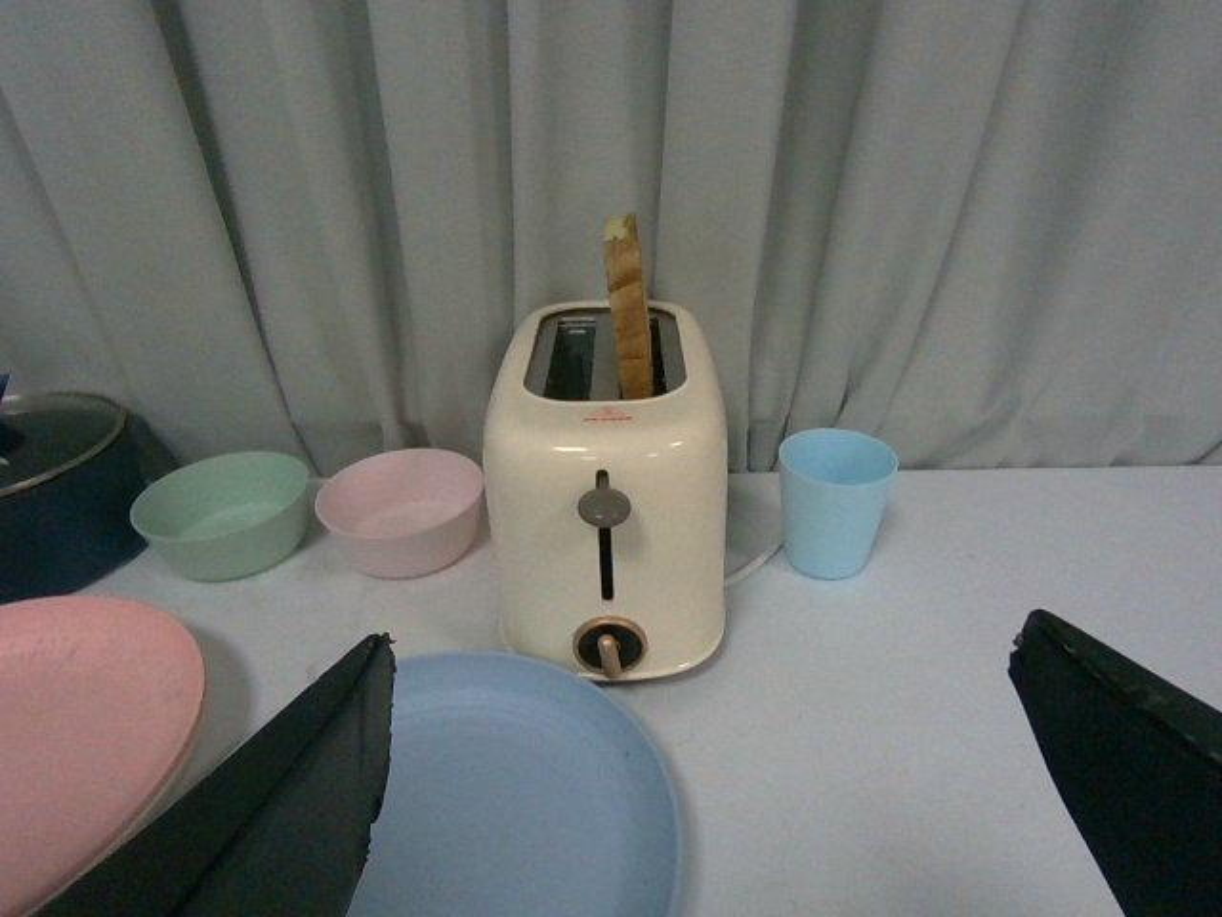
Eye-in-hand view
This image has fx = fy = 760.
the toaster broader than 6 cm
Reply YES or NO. YES.
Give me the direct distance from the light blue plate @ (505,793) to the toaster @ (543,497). 14.8 cm.
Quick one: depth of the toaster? 37.2 cm.
